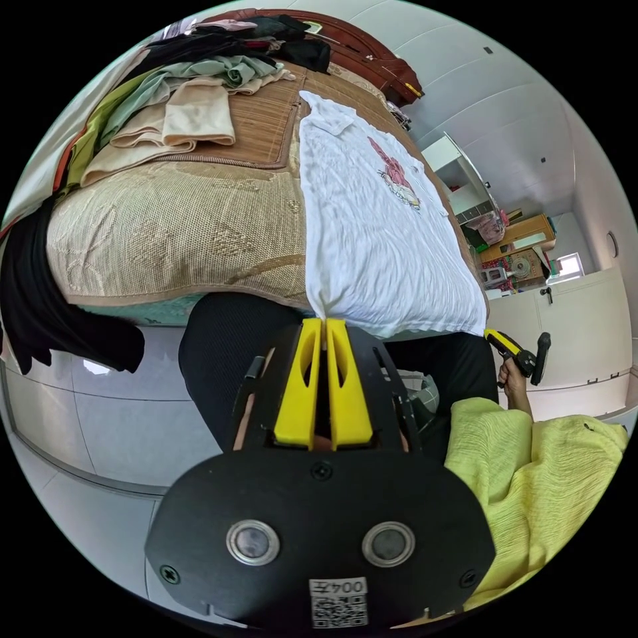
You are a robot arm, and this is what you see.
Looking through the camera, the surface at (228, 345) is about 15 cm away.
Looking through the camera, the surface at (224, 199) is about 12 cm away.
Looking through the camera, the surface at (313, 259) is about 16 cm away.
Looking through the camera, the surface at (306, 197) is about 17 cm away.
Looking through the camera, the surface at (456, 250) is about 46 cm away.
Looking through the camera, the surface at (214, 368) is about 15 cm away.
